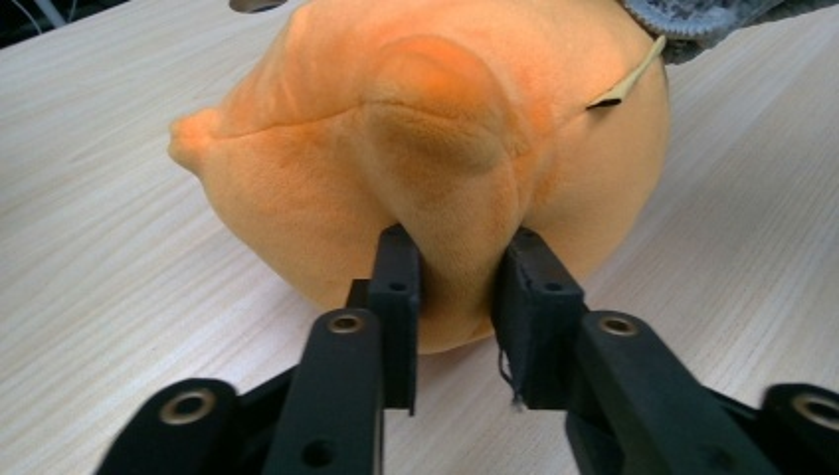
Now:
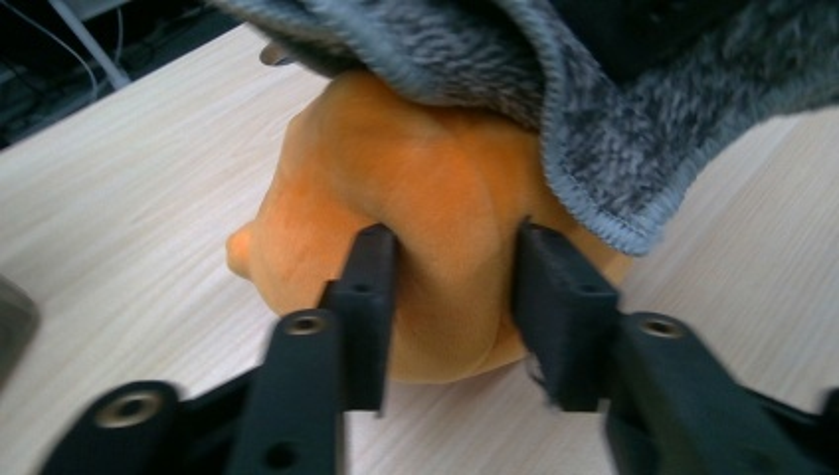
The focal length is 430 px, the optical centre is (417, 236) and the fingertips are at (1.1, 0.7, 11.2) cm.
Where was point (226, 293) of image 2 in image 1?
[177, 237]
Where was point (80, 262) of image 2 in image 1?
[8, 198]
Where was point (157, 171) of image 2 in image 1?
[105, 109]
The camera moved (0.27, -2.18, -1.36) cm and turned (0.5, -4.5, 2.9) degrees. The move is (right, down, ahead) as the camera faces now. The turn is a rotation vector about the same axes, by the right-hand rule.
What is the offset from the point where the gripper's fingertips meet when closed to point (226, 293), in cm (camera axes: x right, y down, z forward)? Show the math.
Same point in image 1: (177, 237)
Lens distortion: small
Without the rotation = (177, 237) rotated by (-0.5, 4.5, -2.9) degrees = (220, 251)
Parallax in y = 251 - 293 = -42 px
Pixels from centre = 251 - 236 = 15 px
Depth = (focal length * move down - pixels from centre * move ahead) / parallax = (430 * (-2.18) - 15 * (-1.36)) / (-42) = (-937.4 - (-20.4)) / (-42) = -917 / (-42) = 21.8 cm
Right of the camera = (x - centre x) * depth / focal length = (226 - 417) * 21.8 / 430 = -9.7 cm
Down from the camera = (y - centre y) * depth / focal length = (293 - 236) * 21.8 / 430 = 2.9 cm
Offset = (right, down, depth) - fingertips = (-9.7, 2.9, 21.8) - (1.1, 0.7, 11.2) = (-10.8, 2.2, 10.6) cm
Between the fingers? no
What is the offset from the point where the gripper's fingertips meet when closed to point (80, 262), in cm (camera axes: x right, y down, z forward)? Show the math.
Same point in image 1: (8, 198)
Lens distortion: small
Without the rotation = (8, 198) rotated by (-0.5, 4.5, -2.9) degrees = (67, 223)
Parallax in y = 223 - 262 = -39 px
Pixels from centre = 223 - 236 = -13 px
Depth = (focal length * move down - pixels from centre * move ahead) / parallax = (430 * (-2.18) - (-13) * (-1.36)) / (-39) = (-937.4 - 17.68) / (-39) = -955.08 / (-39) = 24.5 cm
Right of the camera ≈ -19.5 cm
Down from the camera ≈ 1.5 cm
Offset = (right, down, depth) - fingertips = (-19.5, 1.5, 24.5) - (1.1, 0.7, 11.2) = (-20.6, 0.8, 13.3) cm
Between the fingers? no
